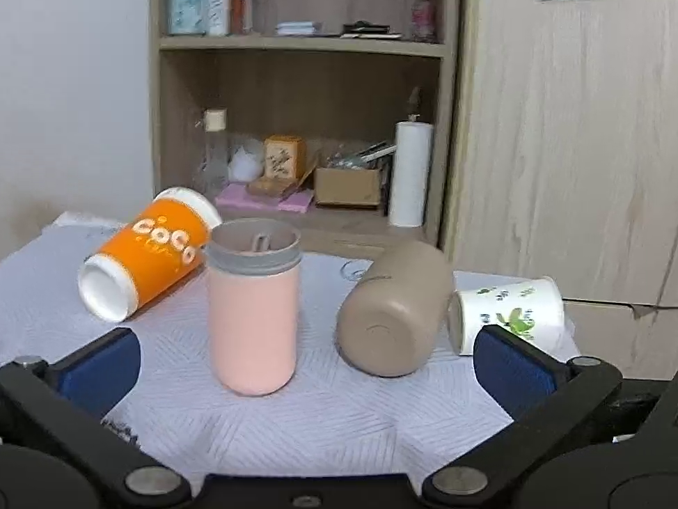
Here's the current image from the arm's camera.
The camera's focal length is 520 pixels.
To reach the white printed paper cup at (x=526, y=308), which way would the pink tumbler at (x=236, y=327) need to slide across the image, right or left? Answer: right
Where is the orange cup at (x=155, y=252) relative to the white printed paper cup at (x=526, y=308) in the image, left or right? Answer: left
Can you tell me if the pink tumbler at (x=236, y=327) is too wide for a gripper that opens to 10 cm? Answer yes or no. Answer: no
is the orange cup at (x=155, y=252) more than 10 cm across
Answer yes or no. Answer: no
